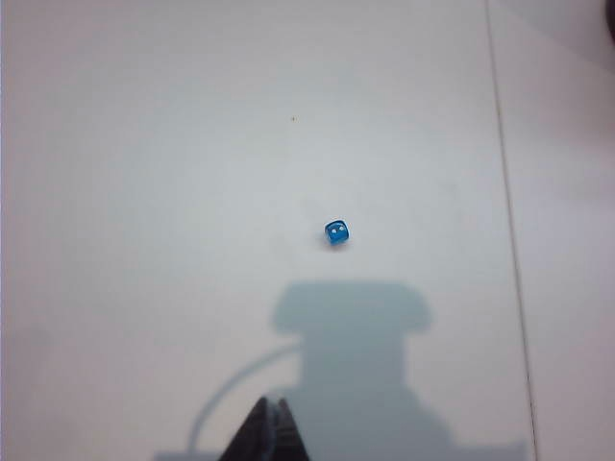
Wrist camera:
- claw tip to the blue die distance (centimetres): 16.8
